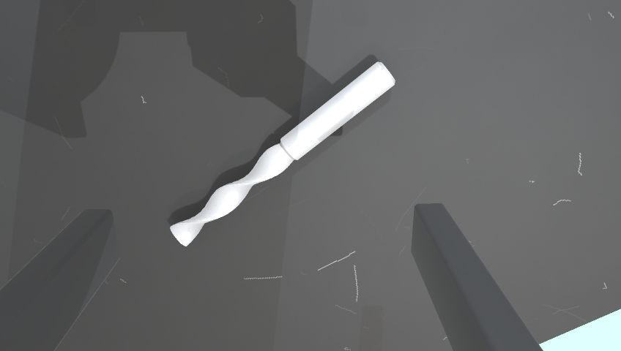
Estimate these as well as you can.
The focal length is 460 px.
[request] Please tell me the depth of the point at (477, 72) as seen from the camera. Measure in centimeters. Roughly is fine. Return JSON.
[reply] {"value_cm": 20}
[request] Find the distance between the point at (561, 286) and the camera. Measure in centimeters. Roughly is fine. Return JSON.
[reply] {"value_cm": 24}
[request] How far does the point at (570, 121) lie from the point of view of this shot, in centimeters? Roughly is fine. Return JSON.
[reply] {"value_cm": 21}
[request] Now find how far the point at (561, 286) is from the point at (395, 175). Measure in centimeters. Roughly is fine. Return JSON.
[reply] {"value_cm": 11}
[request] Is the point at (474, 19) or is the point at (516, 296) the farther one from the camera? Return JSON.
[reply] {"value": "point at (516, 296)"}
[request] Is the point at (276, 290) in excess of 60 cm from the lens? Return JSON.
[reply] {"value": false}
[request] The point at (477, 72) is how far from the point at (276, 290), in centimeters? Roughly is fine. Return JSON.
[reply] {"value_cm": 14}
